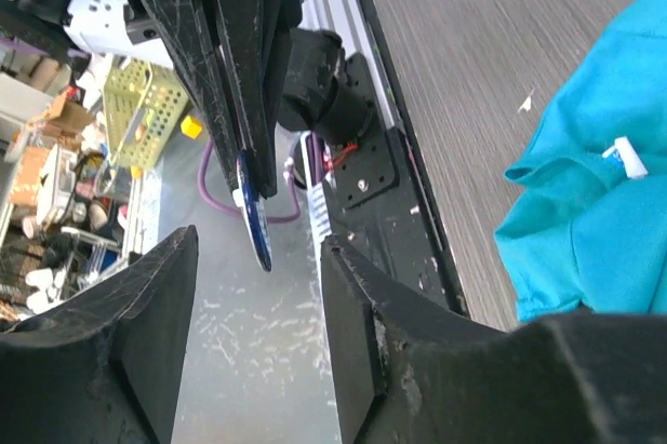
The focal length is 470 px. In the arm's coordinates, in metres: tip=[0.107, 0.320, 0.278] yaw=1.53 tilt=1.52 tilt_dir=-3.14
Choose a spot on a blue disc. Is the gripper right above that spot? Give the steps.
Blue disc: at (245, 185)
Going straight down, the gripper lands at: (555, 377)
Offset right in the picture: about -0.004 m
Offset up in the picture: about 0.022 m
Picture right, in the arm's axes = (cos(yaw), sin(yaw)) = (cos(1.53), sin(1.53)) = (0.041, 0.999)
Picture up, in the arm's axes = (-sin(yaw), cos(yaw)) = (-0.999, 0.041)
Move = offset right * picture right + offset up * picture up = -0.004 * (0.041, 0.999) + 0.022 * (-0.999, 0.041) = (-0.022, -0.003) m
Goal = tip + move = (0.107, 0.320) + (-0.022, -0.003) = (0.085, 0.317) m
Distance to move = sqrt((-0.022)^2 + (-0.003)^2) = 0.022 m
Lined up (within 0.02 m)? 0.022 >= 0.02, so no
